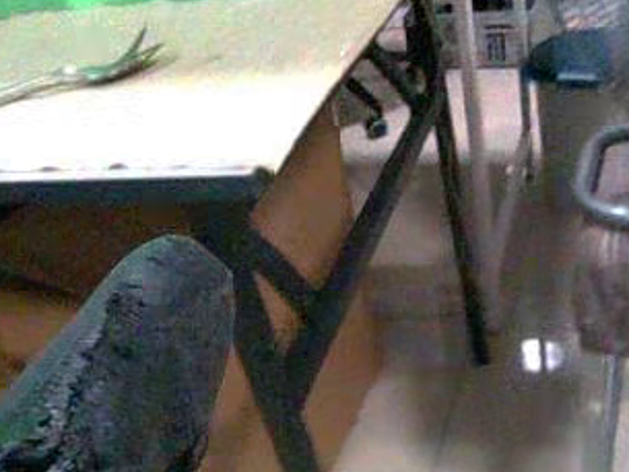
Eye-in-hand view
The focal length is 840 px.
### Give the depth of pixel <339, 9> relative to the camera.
About 64.1 centimeters.

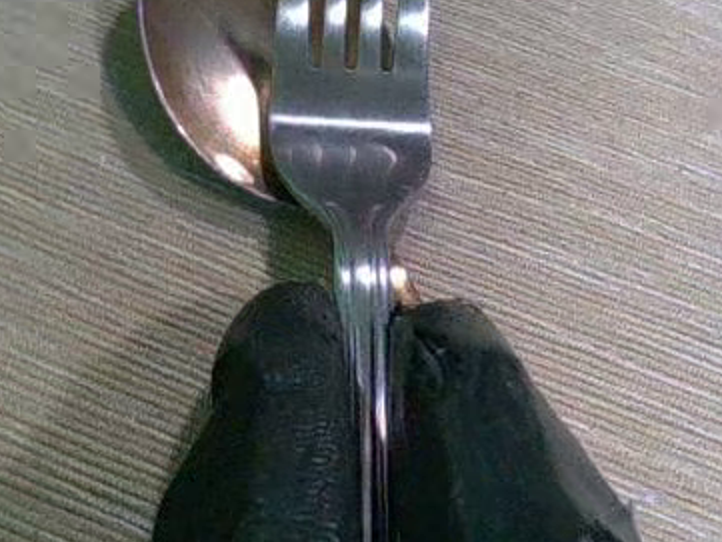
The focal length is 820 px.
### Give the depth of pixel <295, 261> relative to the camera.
About 11.3 centimeters.

